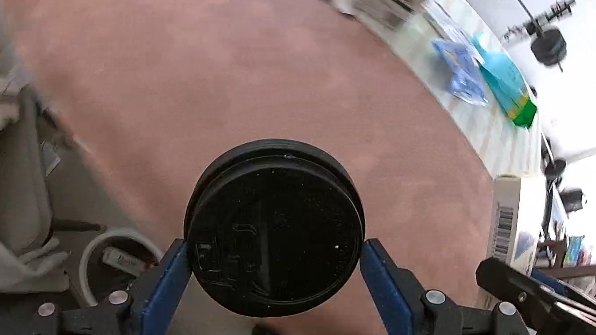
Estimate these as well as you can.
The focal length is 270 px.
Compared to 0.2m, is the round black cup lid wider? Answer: No
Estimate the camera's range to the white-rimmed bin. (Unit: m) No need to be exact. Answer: 0.58
